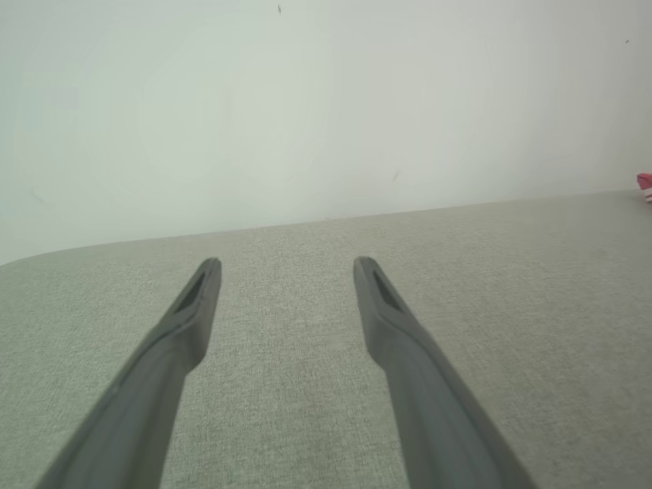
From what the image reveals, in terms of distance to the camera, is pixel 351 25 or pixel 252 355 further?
pixel 351 25

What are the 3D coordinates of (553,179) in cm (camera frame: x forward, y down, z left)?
(68.1, -12.3, -43.2)

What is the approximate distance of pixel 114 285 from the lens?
28.8cm

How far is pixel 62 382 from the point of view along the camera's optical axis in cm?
19.2

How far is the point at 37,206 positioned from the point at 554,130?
35.41 inches

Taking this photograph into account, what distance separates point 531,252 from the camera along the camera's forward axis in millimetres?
337

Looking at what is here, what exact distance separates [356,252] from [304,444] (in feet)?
0.652

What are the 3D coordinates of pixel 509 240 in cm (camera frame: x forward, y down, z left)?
(36.0, -0.3, -18.6)

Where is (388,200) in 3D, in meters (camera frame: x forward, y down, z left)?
(0.625, -0.080, -0.113)

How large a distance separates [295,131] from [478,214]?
0.964ft

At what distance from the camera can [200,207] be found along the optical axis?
0.549m

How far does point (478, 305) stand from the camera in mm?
262

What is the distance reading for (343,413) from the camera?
7.20 inches

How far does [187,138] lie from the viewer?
1.633 feet

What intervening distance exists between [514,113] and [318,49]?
354mm

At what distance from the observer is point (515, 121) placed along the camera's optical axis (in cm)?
60.8

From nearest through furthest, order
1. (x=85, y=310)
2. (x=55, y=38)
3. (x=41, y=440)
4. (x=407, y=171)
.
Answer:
1. (x=41, y=440)
2. (x=85, y=310)
3. (x=55, y=38)
4. (x=407, y=171)

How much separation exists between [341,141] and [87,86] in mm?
388

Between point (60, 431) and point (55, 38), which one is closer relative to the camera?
point (60, 431)

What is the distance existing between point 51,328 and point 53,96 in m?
0.378

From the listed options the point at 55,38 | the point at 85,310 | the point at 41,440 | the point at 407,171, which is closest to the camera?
the point at 41,440

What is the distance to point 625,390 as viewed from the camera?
0.203 metres

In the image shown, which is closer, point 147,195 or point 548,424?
point 548,424
